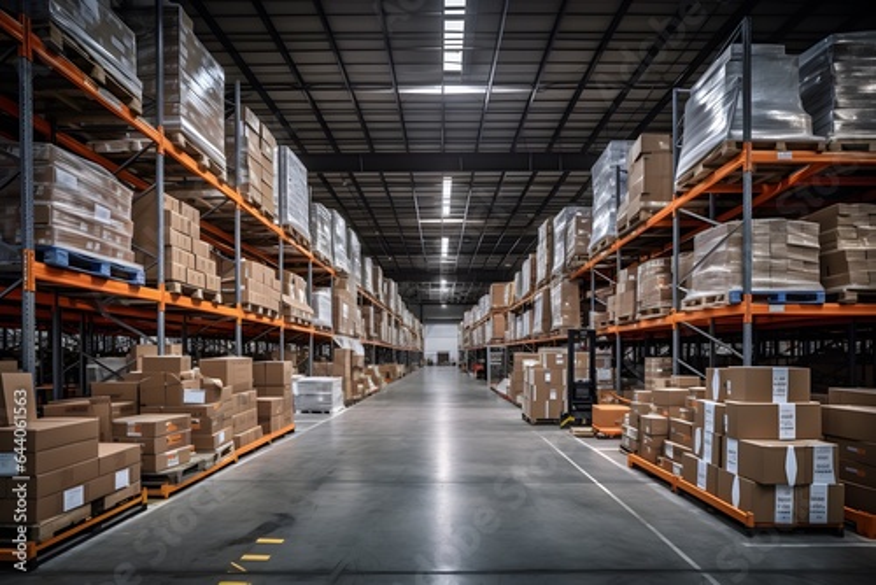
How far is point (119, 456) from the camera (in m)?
4.508
